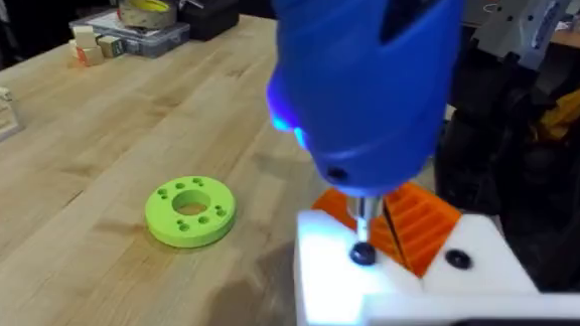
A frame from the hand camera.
> quick q: the green disc at (x=190, y=211) under 70 centimeters from the cam?
Yes
> From the camera, how far is the spot at (x=213, y=246) (cm)? No need to be exact.
Roughly 35 centimeters
> If I'm looking through this camera, how far away is the spot at (x=196, y=196) (cm)? No need to be exact.
Roughly 38 centimeters
> Could you figure out which of the spot at (x=61, y=198) and the spot at (x=190, y=106) is farther away?
The spot at (x=190, y=106)
